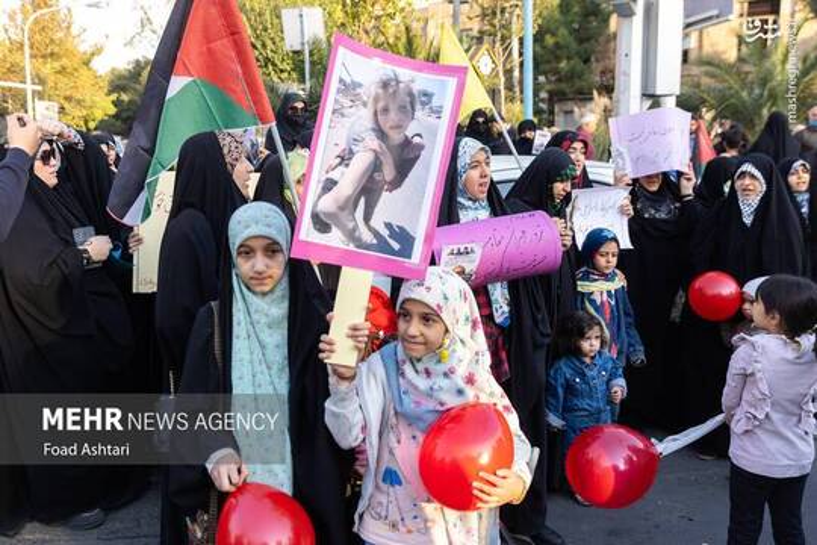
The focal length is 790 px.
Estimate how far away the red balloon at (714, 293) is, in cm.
472.7
